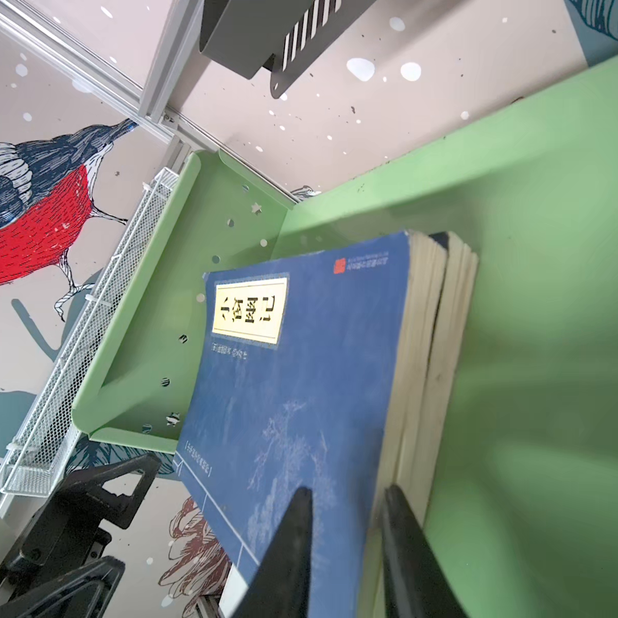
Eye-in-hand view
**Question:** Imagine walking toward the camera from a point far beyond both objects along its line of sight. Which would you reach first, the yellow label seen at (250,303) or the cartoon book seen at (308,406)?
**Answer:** the yellow label

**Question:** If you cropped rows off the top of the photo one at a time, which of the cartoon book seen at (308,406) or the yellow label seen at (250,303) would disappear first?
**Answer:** the yellow label

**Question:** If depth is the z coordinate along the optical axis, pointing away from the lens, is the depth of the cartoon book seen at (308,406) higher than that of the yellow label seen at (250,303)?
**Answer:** no

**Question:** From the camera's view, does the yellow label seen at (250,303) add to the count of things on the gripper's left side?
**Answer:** yes

